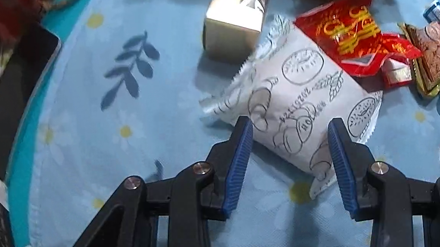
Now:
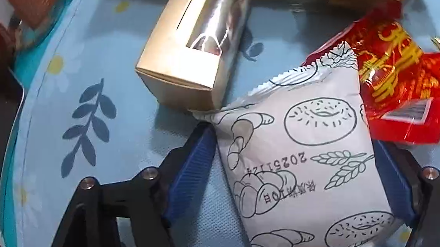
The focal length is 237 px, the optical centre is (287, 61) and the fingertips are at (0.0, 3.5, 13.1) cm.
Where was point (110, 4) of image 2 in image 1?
out of view
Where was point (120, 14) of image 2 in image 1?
out of view
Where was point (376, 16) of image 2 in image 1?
[351, 1]
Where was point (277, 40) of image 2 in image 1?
[282, 13]
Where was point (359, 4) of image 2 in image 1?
out of view
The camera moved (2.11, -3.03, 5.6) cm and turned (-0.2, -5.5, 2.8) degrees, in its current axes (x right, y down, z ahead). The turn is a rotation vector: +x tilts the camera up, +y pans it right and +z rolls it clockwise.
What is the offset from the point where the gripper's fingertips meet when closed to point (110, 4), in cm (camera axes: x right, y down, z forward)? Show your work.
Same point in image 1: out of view, so can't triangulate
Depth ≈ 14.6 cm
Right of the camera ≈ -14.2 cm
Down from the camera ≈ -4.6 cm
Offset = (right, down, depth) − fingertips = (-14.2, -4.6, 14.6) − (0.0, 3.5, 13.1) = (-14.2, -8.1, 1.5) cm
Would closing now pinch that exact spot? no
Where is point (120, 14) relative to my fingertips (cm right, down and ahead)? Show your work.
Same point in image 1: out of view, so can't triangulate
Depth ≈ 14.4 cm
Right of the camera ≈ -12.6 cm
Down from the camera ≈ -3.6 cm
Offset = (right, down, depth) − fingertips = (-12.6, -3.6, 14.4) − (0.0, 3.5, 13.1) = (-12.6, -7.1, 1.3) cm
Would closing now pinch that exact spot? no
